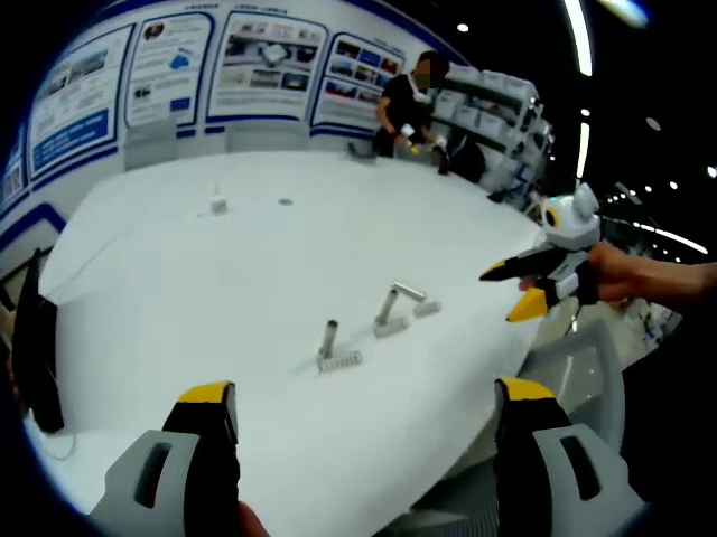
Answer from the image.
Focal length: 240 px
> person visible?
Yes.
> How far off is the point at [497, 192] from whoever took this picture? Answer in a sentence.
The depth of the point at [497, 192] is 1.36 m.
> what is distance of the point at [522, 223] to the camera
Answer in a sentence.
The point at [522, 223] lies at roughly 1.18 m from the camera.
